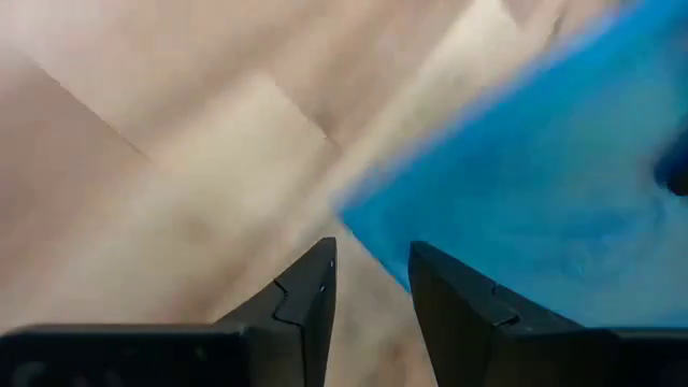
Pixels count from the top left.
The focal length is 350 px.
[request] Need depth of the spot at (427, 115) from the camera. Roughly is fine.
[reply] Depth: 16 cm.
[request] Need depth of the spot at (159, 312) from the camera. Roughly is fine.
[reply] Depth: 10 cm.
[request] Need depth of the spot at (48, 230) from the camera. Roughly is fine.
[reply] Depth: 9 cm.
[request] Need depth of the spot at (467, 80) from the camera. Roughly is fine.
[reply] Depth: 17 cm.
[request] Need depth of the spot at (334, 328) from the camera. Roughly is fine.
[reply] Depth: 12 cm.
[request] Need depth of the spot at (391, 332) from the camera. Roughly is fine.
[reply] Depth: 13 cm.
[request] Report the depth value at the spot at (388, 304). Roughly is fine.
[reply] About 13 cm from the camera.
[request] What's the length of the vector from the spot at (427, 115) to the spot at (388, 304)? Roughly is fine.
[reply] Somewhere around 8 cm.
